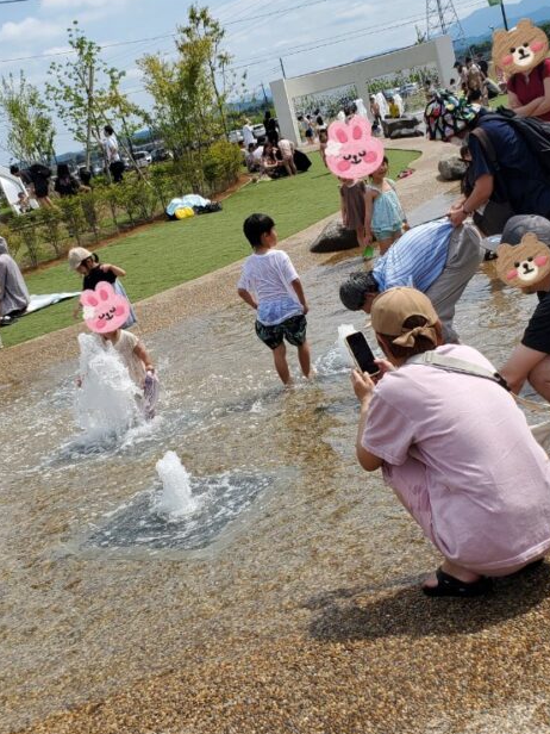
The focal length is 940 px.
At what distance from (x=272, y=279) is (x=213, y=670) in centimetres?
400

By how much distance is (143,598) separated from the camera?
468 centimetres

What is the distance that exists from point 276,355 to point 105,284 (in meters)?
1.49

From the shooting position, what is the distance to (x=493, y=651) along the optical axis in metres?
3.31

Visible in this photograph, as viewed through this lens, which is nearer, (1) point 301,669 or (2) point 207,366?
(1) point 301,669

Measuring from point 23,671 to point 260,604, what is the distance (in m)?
1.09

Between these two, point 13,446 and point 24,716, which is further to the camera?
point 13,446

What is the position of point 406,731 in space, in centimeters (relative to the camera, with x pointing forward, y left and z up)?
(304, -41, -113)

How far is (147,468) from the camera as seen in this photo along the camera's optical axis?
669cm

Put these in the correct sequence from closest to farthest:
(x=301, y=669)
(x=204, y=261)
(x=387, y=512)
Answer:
(x=301, y=669)
(x=387, y=512)
(x=204, y=261)

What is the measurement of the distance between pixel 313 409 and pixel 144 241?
14688 mm

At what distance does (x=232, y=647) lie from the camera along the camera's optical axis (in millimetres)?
3894

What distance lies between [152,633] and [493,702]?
5.66 feet

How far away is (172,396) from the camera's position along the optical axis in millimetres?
8394

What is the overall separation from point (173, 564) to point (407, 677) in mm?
1973

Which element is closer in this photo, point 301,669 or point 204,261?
point 301,669

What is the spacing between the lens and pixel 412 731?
3037 millimetres

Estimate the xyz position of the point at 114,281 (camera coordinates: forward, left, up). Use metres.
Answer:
(7.92, 1.36, 0.72)

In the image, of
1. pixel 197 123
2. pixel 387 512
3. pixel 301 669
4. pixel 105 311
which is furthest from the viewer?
pixel 197 123

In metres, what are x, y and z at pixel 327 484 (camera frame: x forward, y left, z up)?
(5.55, -0.30, -0.68)

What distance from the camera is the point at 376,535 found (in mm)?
4677

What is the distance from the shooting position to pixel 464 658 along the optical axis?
3.32 m

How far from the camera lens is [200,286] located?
14012 mm
